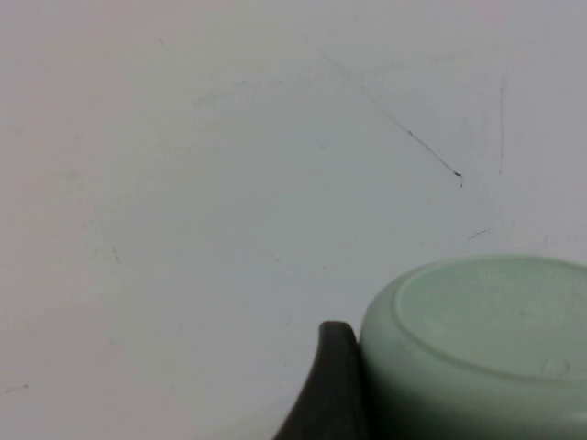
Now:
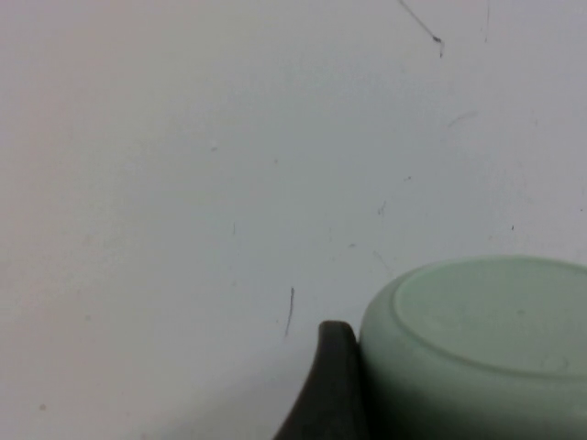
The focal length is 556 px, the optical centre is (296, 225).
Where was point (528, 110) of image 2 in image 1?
[532, 224]
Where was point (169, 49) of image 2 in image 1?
[239, 185]
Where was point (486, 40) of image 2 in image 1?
[493, 169]
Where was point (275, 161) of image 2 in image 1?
[315, 268]
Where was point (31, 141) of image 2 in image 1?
[133, 254]
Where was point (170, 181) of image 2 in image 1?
[232, 283]
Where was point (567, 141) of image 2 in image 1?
[569, 250]
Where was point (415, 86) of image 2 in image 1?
[432, 206]
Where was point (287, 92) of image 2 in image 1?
[327, 213]
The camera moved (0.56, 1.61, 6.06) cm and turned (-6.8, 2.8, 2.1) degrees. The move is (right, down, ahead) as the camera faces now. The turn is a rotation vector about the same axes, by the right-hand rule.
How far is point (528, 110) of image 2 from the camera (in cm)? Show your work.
In image 1: (532, 224)
Lens distortion: small
Without the rotation = (532, 224) rotated by (6.8, -2.8, -2.1) degrees = (501, 150)
Disparity in y = 150 - 110 = 40 px
Pixels from centre = 150 - 225 = -75 px
Depth = (focal length * move down - pixels from centre * move ahead) / disparity = (556 * 1.61 - (-75) * 6.06) / 40 = (895.16 - (-454.5)) / 40 = 1349.66 / 40 = 33.7 cm
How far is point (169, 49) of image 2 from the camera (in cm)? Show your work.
In image 1: (239, 185)
Lens distortion: small
Without the rotation = (239, 185) rotated by (6.8, -2.8, -2.1) degrees = (208, 120)
Disparity in y = 120 - 49 = 71 px
Pixels from centre = 120 - 225 = -105 px
Depth = (focal length * move down - pixels from centre * move ahead) / disparity = (556 * 1.61 - (-105) * 6.06) / 71 = (895.16 - (-636.3)) / 71 = 1531.46 / 71 = 21.6 cm
